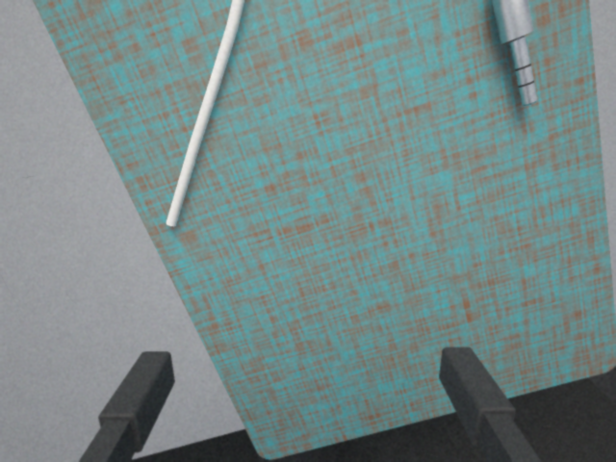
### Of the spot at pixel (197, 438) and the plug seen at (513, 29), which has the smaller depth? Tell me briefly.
Looks like the plug seen at (513, 29).

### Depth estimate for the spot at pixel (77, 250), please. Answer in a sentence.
The depth is 19.4 centimetres.

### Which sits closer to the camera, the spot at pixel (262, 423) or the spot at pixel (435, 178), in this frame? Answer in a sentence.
The closer one is the spot at pixel (435, 178).

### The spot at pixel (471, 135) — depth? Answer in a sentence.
I'd estimate 17.6 centimetres.

